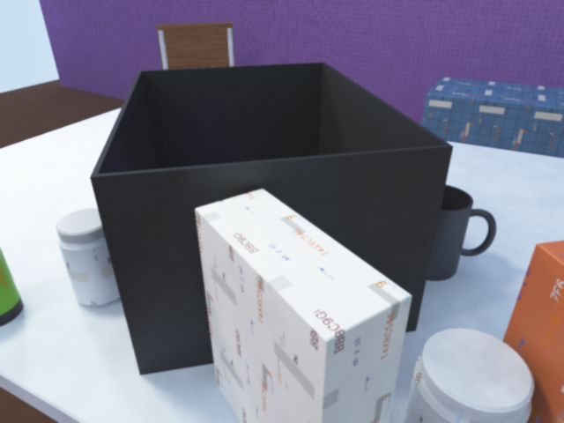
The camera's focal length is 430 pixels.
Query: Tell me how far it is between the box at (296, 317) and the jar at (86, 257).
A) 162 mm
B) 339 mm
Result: B
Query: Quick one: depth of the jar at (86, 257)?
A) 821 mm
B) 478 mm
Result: B
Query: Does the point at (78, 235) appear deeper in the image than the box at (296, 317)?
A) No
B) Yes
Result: B
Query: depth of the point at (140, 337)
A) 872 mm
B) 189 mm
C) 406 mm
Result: C
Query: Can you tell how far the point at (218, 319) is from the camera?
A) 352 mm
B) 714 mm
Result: A
